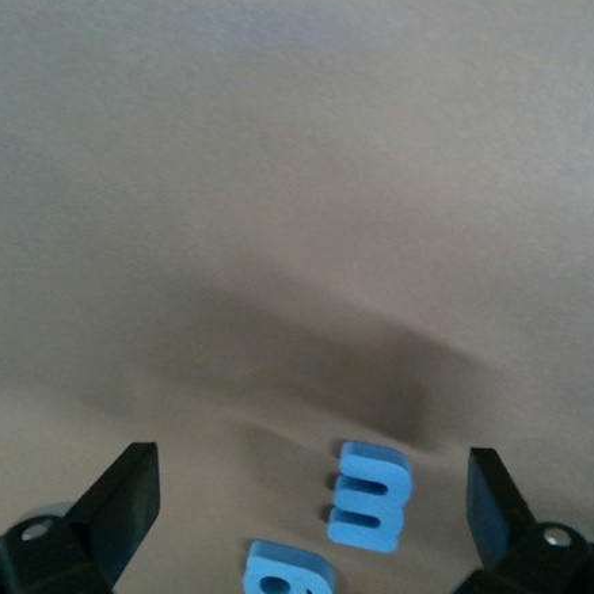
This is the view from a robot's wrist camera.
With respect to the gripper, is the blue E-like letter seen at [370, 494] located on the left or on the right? Right, as far as I can tell.
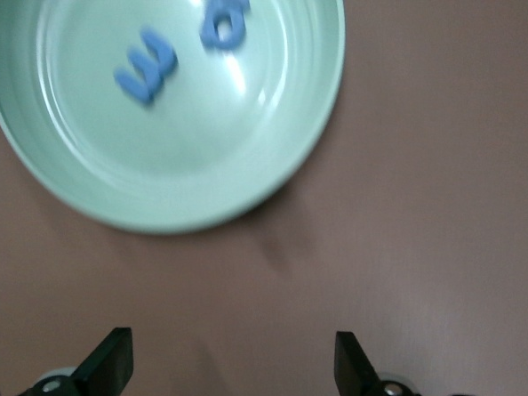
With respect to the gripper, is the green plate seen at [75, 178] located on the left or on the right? Left, as far as I can tell.
